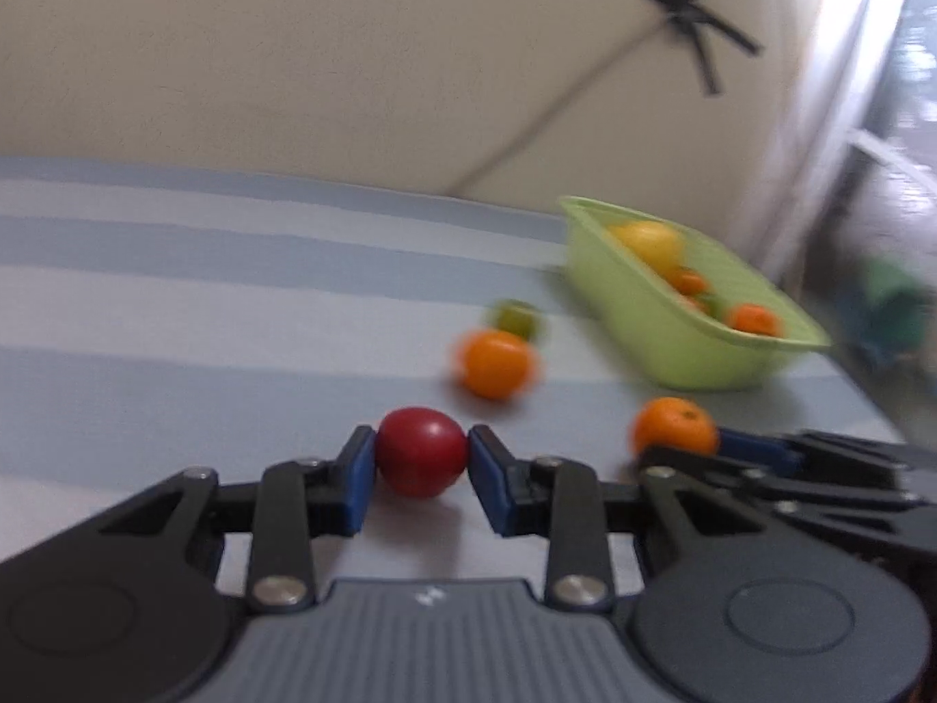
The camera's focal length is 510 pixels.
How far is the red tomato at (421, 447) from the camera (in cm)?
15.5
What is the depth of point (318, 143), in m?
0.408
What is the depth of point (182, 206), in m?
0.303
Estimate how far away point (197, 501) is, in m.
0.083
